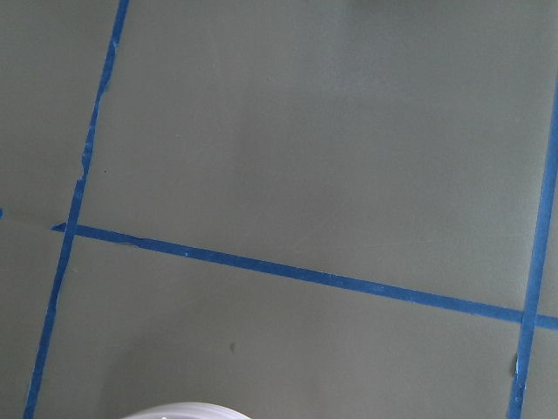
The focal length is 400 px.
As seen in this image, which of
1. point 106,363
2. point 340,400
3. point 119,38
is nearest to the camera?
point 340,400

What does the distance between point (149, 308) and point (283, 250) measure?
0.130 m

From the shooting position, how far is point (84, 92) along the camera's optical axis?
384 mm

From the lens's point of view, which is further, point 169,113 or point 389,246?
point 169,113

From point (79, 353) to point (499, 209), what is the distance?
38.5cm

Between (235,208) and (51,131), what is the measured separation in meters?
0.195

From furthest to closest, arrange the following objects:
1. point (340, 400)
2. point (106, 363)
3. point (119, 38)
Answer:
1. point (119, 38)
2. point (106, 363)
3. point (340, 400)

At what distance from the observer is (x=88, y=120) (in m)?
0.381

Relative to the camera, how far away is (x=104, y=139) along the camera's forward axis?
0.377 meters

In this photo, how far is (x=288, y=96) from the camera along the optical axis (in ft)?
1.186

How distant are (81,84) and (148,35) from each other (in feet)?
0.261

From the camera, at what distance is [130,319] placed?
0.359m

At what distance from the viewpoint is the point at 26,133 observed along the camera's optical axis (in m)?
0.387

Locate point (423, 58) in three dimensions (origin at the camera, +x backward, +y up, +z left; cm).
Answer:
(-35.1, 13.1, -12.5)

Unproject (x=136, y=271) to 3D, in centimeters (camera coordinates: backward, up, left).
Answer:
(-36.2, -5.6, 12.9)

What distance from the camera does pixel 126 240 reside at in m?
0.366

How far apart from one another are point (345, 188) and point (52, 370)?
12.16 inches

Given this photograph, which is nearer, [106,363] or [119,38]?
[106,363]

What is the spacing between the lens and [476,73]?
345 millimetres

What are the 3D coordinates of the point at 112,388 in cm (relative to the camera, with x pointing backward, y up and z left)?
(-35.5, -15.9, 14.7)

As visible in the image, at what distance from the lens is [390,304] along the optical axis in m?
0.336

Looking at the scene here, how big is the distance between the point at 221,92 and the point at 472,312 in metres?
0.287
